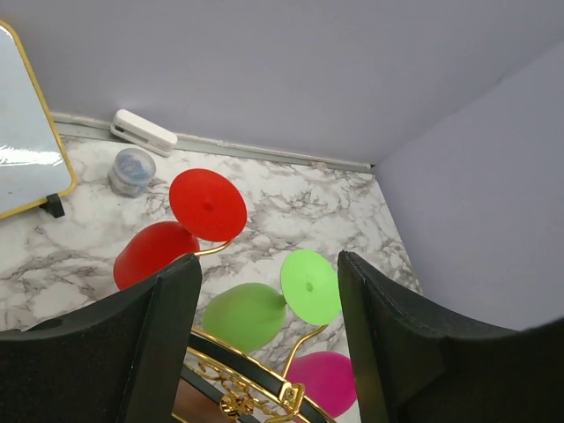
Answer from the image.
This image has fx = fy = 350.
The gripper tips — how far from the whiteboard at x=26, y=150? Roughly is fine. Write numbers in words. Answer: forty-two centimetres
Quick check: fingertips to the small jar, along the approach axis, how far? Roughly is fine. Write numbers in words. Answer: thirty centimetres
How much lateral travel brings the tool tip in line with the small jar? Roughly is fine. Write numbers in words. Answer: twenty-one centimetres left
